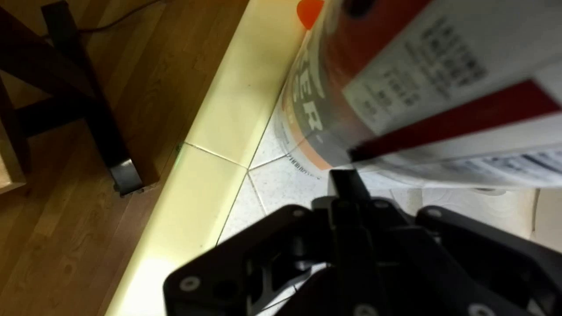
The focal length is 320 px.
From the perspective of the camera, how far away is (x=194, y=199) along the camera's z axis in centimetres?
24.8

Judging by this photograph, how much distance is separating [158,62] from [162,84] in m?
0.08

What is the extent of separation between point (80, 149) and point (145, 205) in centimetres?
27.8

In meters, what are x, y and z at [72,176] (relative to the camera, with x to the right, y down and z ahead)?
(-0.686, 0.057, 1.053)

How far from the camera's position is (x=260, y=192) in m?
0.26

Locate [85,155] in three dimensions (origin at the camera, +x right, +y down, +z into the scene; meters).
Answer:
(-0.649, -0.012, 1.063)

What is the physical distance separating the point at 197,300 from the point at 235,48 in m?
0.22

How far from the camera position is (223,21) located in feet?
3.86

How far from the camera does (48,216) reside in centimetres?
103.6

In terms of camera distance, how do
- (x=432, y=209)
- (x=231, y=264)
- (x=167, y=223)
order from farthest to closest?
(x=167, y=223), (x=432, y=209), (x=231, y=264)

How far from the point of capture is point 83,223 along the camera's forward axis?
1.05 meters

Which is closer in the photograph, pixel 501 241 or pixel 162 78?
pixel 501 241

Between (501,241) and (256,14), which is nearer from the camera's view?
(501,241)

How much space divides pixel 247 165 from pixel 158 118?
0.95 metres

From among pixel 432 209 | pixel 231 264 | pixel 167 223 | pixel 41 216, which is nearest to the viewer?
pixel 231 264

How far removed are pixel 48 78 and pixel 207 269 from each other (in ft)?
2.58

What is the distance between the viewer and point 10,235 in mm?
1020

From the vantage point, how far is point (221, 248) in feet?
0.33

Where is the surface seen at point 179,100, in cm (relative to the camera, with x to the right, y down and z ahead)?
(-36.3, -20.5, 112.9)

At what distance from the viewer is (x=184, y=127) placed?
1125 mm

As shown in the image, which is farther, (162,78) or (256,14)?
(162,78)

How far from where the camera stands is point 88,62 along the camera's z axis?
39.15 inches

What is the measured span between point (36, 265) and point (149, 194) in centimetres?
40.3
